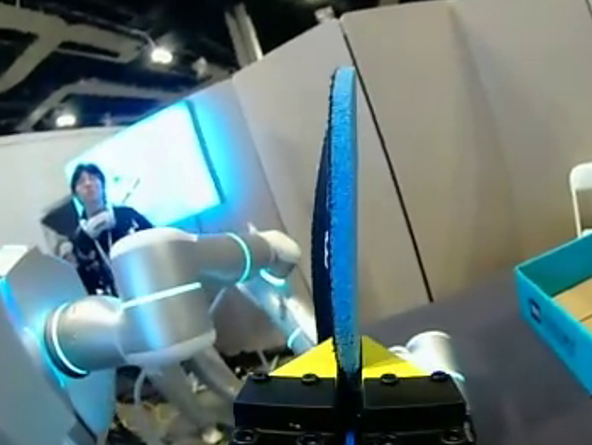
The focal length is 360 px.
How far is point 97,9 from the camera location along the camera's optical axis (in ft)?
12.05

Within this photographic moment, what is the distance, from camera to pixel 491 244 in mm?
1817

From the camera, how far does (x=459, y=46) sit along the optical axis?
63.38 inches

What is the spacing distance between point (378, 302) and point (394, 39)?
141.8cm

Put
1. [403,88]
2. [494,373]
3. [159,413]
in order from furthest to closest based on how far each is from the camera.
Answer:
1. [159,413]
2. [403,88]
3. [494,373]

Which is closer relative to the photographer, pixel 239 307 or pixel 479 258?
pixel 479 258

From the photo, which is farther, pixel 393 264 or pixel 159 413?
pixel 159 413

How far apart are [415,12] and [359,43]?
0.38 meters

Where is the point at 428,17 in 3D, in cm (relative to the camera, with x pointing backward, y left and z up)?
(-156.0, -66.7, 108.7)

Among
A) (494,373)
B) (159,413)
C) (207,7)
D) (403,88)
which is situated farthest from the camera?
(207,7)

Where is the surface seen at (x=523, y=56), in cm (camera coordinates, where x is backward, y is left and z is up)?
(-148.2, -120.1, 90.5)

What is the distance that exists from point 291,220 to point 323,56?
979mm

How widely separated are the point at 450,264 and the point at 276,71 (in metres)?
1.42

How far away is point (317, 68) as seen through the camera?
1677mm

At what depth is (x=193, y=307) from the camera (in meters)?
0.46

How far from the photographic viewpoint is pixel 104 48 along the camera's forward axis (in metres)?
4.40

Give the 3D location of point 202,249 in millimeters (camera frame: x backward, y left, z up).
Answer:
(-527, 143, -41)

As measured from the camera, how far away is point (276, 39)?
16.108ft

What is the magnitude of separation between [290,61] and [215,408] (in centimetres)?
212.8

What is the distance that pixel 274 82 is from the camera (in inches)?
72.80

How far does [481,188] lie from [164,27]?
518.2 cm

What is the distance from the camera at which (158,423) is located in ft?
6.95

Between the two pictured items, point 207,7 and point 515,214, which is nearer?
point 515,214
